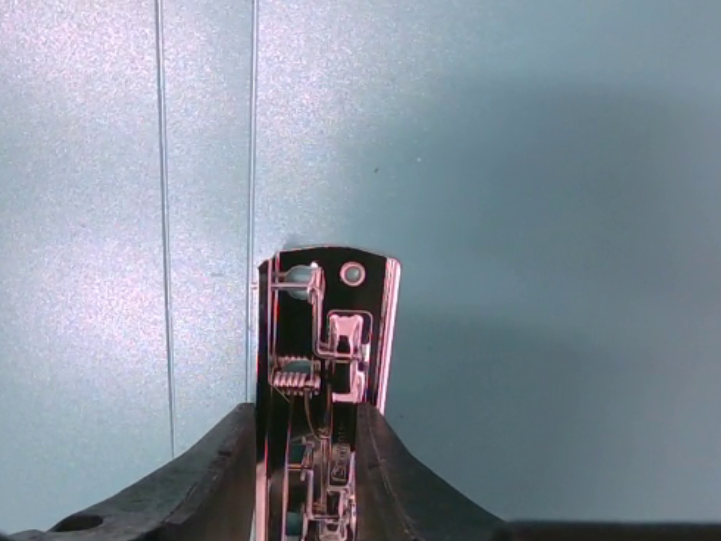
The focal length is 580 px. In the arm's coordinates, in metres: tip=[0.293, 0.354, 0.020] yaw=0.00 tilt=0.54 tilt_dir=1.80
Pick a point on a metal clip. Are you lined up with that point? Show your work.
Metal clip: at (322, 366)
Spot straight below the gripper: (305, 420)
Gap right in the picture ~ 0.005 m
Gap up in the picture ~ 0.018 m
Picture right, in the arm's axes = (cos(yaw), sin(yaw)) = (cos(0.00), sin(0.00)) = (1.000, 0.000)
Picture up, in the arm's axes = (-sin(yaw), cos(yaw)) = (0.000, 1.000)
Move = gap right * picture right + gap up * picture up = 0.005 * (1.000, 0.000) + 0.018 * (0.000, 1.000) = (0.005, 0.018) m
New position = tip + move = (0.293, 0.354) + (0.005, 0.018) = (0.298, 0.372) m
Distance to move = sqrt(0.005**2 + 0.018**2) = 0.019 m
Lined up (within 0.02 m)? 0.019 < 0.02, so yes
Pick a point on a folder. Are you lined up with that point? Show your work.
Folder: at (551, 219)
Spot straight below the gripper: (305, 420)
Gap right in the picture ~ 0.055 m
Gap up in the picture ~ 0.051 m
Picture right, in the arm's axes = (cos(yaw), sin(yaw)) = (cos(0.00), sin(0.00)) = (1.000, 0.000)
Picture up, in the arm's axes = (-sin(yaw), cos(yaw)) = (0.000, 1.000)
Move = gap right * picture right + gap up * picture up = 0.055 * (1.000, 0.000) + 0.051 * (0.000, 1.000) = (0.055, 0.051) m
New position = tip + move = (0.293, 0.354) + (0.055, 0.051) = (0.348, 0.405) m
Distance to move = sqrt(0.055**2 + 0.051**2) = 0.075 m
Lined up (within 0.02 m)? 0.075 >= 0.02, so no
